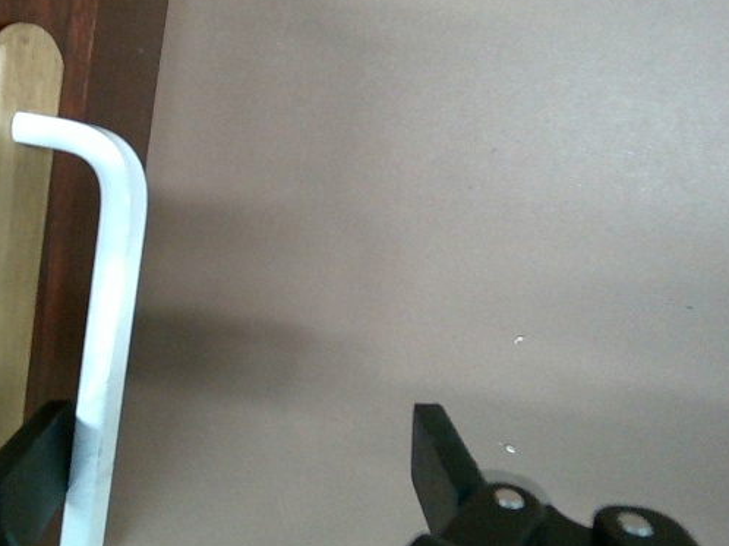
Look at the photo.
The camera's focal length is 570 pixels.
(1) Teleop check: in the wrist view, should I jog up or down to line up with the white handle at <109, 302>, and how far? Use a full sentence.
Solution: Relative to where the jaws point in the wrist view, the white handle at <109, 302> is 44 millimetres up.
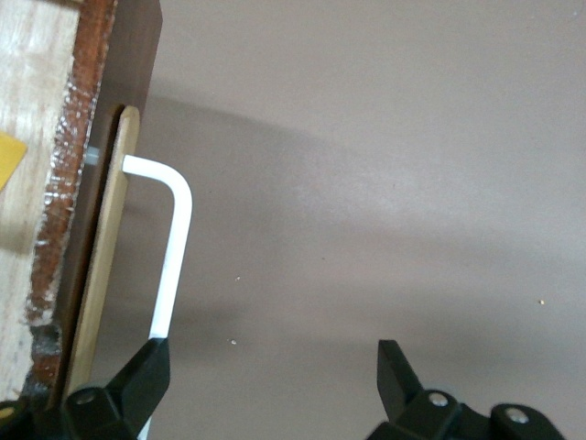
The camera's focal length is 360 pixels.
(2) Teleop check: in the wrist view, should I jog up or down to line up with the handle at <173, 247>, and how far? Use a full sentence.
Solution: Relative to where the jaws point in the wrist view, the handle at <173, 247> is 55 millimetres up.
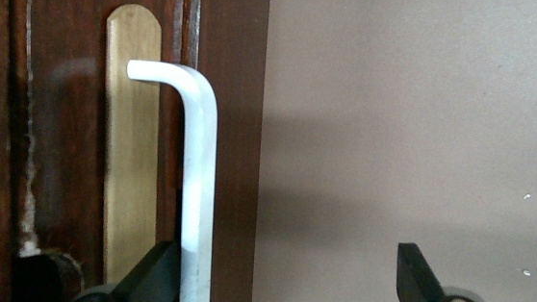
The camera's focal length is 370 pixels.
(3) Teleop check: in the wrist view, should I jog up or down to line up with the handle at <197, 195>, and how far? Use a full sentence.
Solution: Relative to where the jaws point in the wrist view, the handle at <197, 195> is 37 millimetres up.
